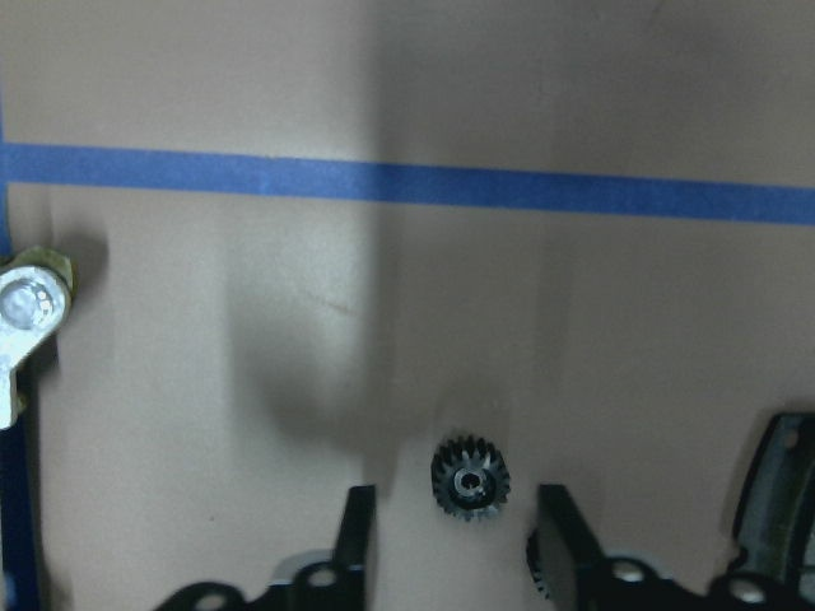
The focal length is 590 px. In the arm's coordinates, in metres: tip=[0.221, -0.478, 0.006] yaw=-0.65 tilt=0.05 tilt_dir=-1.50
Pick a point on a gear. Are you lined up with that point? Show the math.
Gear: pixel (470, 477)
Going straight down, the gripper lands at: (454, 506)
Gap right in the picture ≈ 0.005 m
Gap up in the picture ≈ 0.008 m
Picture right, in the arm's axes = (cos(yaw), sin(yaw)) = (cos(-0.65), sin(-0.65)) = (0.796, -0.605)
Picture up, in the arm's axes = (-sin(yaw), cos(yaw)) = (0.605, 0.796)
Move = gap right * picture right + gap up * picture up = 0.005 * (0.796, -0.605) + 0.008 * (0.605, 0.796) = (0.009, 0.003) m
Target = tip + move = (0.221, -0.478) + (0.009, 0.003) = (0.230, -0.475) m
Distance to move = sqrt(0.009^2 + 0.003^2) = 0.009 m
Lined up (within 0.02 m)? 0.009 < 0.02, so yes
